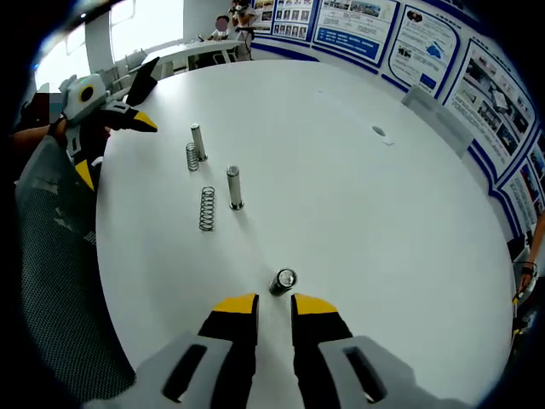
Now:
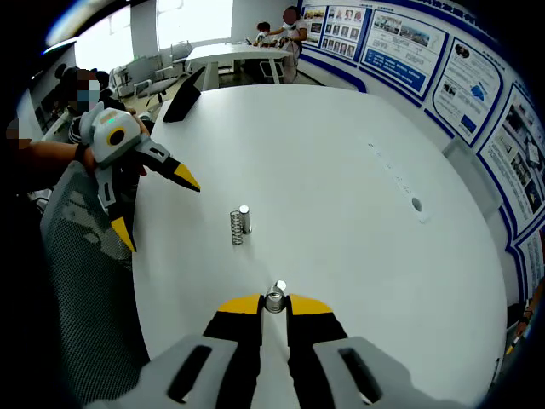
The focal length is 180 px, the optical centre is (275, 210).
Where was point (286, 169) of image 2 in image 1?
[239, 112]
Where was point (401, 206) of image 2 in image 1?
[362, 132]
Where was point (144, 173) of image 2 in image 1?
[107, 135]
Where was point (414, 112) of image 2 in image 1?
[371, 78]
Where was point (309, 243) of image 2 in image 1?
[269, 160]
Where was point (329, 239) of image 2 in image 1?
[289, 155]
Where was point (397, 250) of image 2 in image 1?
[367, 163]
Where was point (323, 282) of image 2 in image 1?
[291, 191]
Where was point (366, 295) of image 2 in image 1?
[345, 202]
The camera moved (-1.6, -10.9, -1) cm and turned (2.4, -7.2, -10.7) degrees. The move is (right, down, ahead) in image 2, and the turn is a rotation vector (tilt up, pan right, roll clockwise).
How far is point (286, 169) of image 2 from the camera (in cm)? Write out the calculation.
Same point in image 1: (239, 112)
Lens distortion: too large to triangulate
Depth ≈ 34.4 cm
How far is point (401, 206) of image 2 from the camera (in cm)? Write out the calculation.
Same point in image 1: (362, 132)
Lens distortion: too large to triangulate
Depth ≈ 33.0 cm
